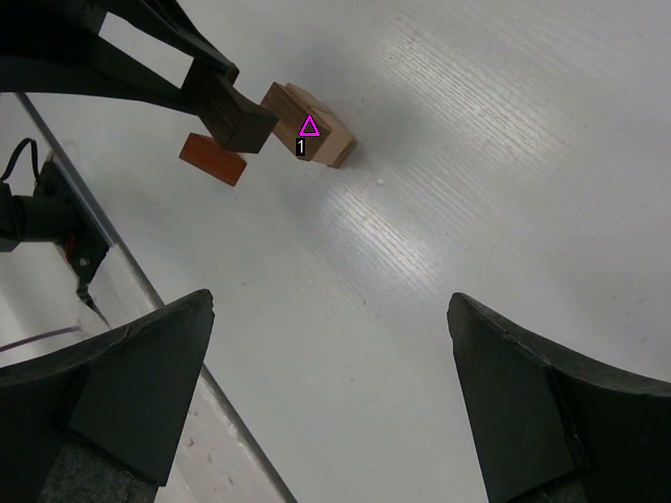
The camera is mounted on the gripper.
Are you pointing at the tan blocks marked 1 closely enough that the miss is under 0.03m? No
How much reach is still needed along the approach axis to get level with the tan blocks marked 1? 0.176m
